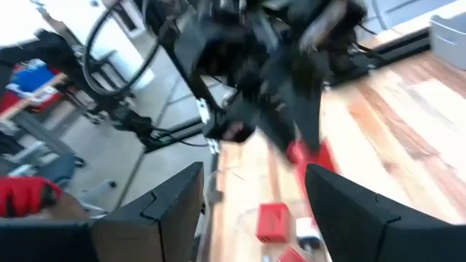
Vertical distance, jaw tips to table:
28.7 centimetres
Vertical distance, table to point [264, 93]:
26.5 centimetres
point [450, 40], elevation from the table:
5.1 centimetres
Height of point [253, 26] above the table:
31.3 centimetres
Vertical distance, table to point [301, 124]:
25.5 centimetres
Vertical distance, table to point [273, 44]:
29.8 centimetres
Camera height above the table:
36.7 centimetres
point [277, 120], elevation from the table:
25.0 centimetres
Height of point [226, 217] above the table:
0.0 centimetres
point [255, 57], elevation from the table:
29.2 centimetres
